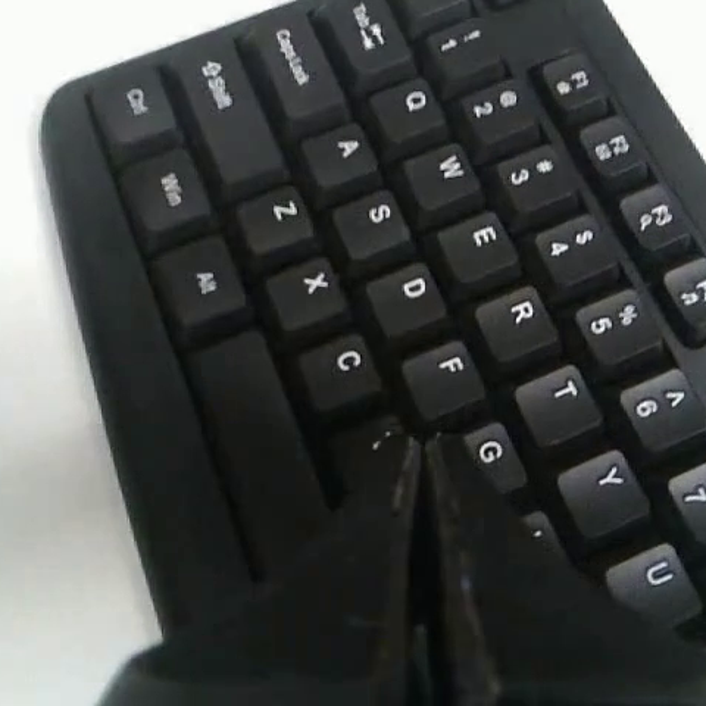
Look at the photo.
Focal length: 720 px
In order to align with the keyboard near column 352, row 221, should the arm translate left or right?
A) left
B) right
A
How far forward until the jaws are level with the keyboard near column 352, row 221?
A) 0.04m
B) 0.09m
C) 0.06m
C
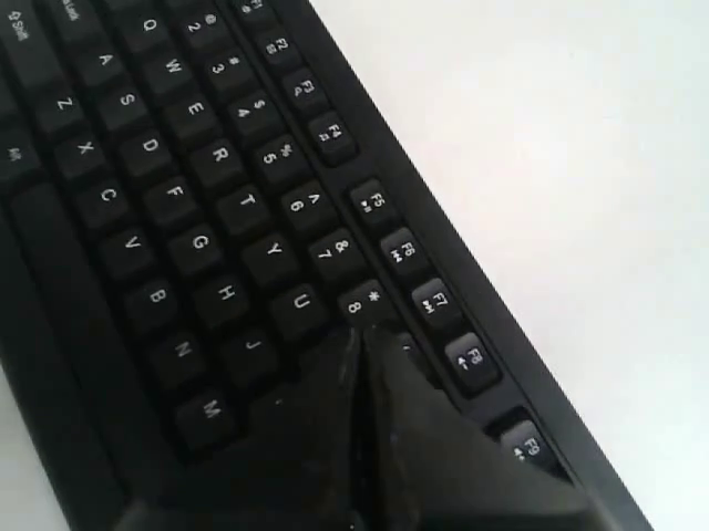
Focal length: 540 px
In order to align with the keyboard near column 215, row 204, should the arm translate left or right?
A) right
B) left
B
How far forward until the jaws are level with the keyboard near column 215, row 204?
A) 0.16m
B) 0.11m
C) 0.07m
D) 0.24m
C
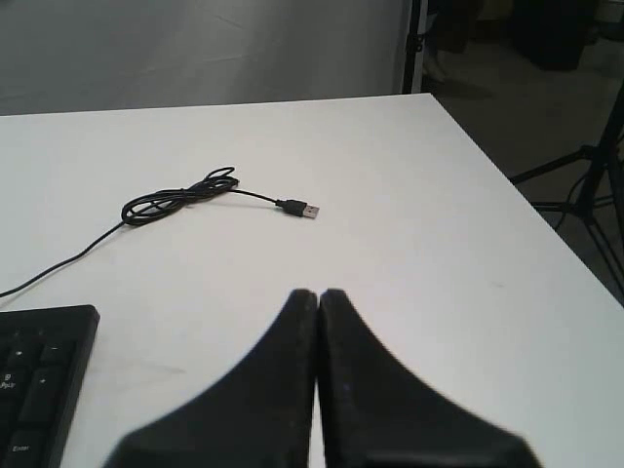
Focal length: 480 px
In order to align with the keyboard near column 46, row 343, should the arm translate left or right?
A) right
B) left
B
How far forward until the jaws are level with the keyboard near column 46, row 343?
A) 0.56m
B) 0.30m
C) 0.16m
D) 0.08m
C
